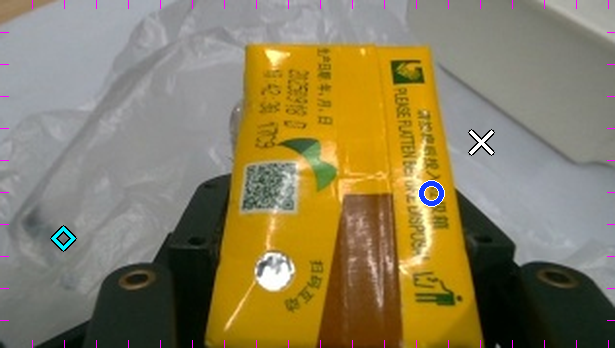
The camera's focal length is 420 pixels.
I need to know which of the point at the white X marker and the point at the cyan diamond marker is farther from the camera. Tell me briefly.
The point at the white X marker is farther.
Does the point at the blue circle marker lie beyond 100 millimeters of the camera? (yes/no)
No
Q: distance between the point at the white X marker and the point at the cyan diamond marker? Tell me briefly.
roughly 240 millimeters
